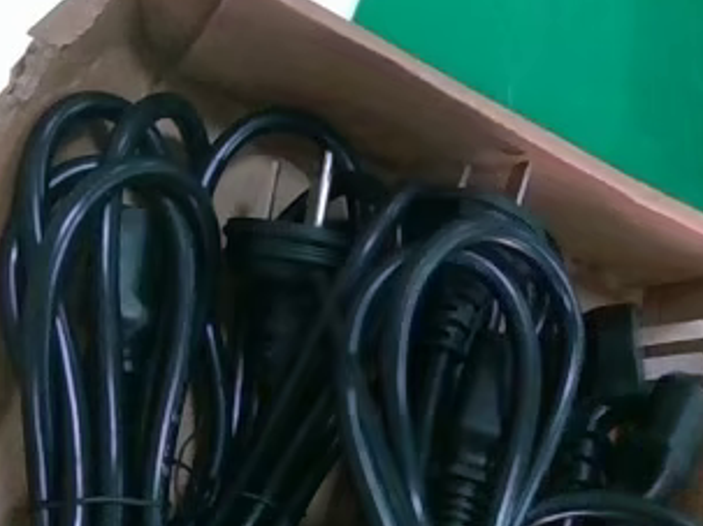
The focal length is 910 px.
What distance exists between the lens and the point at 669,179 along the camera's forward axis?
329 mm

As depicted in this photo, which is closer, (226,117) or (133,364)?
(133,364)

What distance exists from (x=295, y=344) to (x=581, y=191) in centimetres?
9.0

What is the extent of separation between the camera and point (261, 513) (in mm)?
223

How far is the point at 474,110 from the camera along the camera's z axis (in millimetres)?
231

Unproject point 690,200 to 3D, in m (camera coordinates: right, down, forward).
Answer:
(0.127, -0.023, 0.331)

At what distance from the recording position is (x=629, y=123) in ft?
1.074

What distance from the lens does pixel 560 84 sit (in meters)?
0.318

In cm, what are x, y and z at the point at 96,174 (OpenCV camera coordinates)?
(-5.7, -2.0, 20.8)

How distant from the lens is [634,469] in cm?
24.0

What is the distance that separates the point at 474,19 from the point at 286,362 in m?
0.144

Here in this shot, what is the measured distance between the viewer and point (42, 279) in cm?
20.0

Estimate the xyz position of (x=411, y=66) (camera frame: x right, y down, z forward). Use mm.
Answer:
(15, -50, 226)

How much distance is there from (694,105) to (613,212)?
11.2 cm

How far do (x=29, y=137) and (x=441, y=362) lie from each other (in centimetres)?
10.7

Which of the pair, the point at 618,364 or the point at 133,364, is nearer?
the point at 133,364

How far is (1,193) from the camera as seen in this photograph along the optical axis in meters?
0.210

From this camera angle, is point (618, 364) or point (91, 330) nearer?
point (91, 330)

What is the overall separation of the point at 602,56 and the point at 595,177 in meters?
0.103

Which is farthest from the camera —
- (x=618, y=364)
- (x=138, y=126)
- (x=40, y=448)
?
(x=618, y=364)

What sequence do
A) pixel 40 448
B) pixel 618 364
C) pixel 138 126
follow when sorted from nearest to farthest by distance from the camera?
pixel 40 448, pixel 138 126, pixel 618 364

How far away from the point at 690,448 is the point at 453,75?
140mm

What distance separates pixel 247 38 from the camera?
0.761 ft
